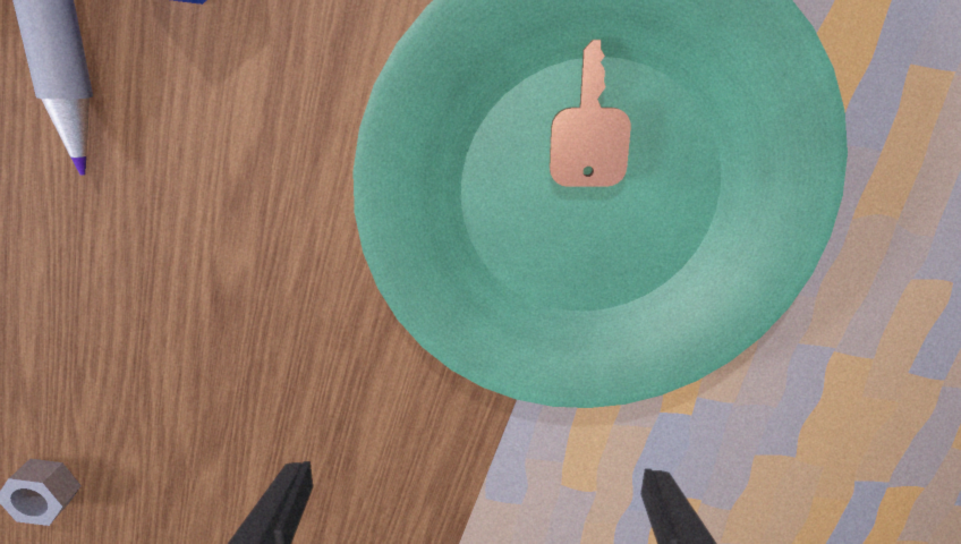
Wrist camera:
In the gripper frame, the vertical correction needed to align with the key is 53 mm up.
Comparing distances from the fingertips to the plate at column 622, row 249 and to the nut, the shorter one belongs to the plate.
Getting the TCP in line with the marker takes 140 mm to the left and 74 mm up.
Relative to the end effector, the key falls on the right.
